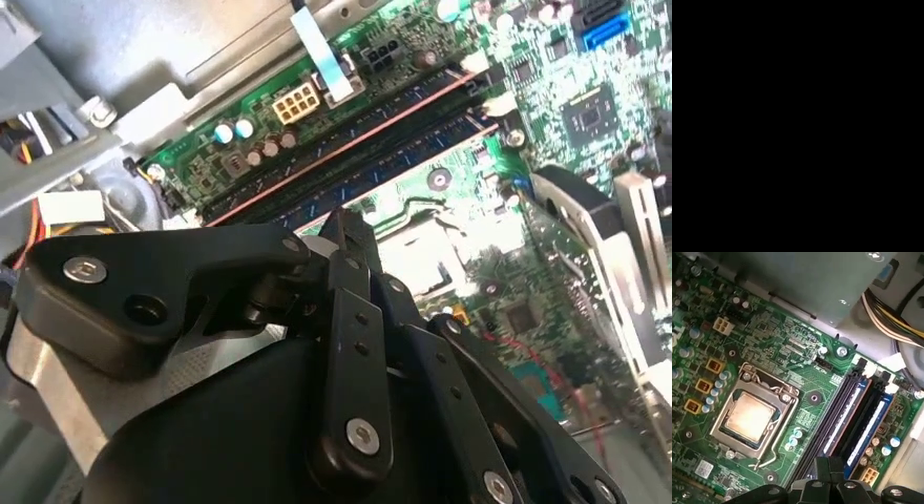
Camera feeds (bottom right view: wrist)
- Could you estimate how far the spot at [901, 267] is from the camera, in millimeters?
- 223 mm
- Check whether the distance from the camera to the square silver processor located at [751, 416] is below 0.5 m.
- yes
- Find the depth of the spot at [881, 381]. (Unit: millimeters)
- 200 mm
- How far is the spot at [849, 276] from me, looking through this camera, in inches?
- 4.5 in
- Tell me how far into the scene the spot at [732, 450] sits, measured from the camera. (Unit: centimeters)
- 21.7 cm
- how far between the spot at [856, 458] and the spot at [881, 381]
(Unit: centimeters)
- 6.0 cm
